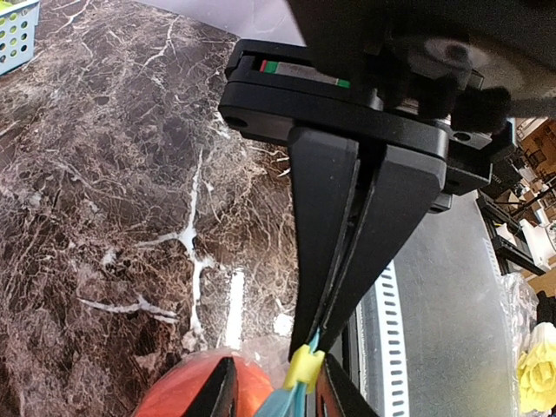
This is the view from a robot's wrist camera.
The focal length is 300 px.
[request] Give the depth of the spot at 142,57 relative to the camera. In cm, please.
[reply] 32.8 cm
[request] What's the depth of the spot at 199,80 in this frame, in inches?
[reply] 13.9 in
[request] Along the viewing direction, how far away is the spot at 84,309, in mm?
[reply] 169 mm
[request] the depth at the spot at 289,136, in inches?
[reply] 3.3 in
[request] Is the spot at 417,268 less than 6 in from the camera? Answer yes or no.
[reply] No
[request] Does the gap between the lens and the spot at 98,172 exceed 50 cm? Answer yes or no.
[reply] No
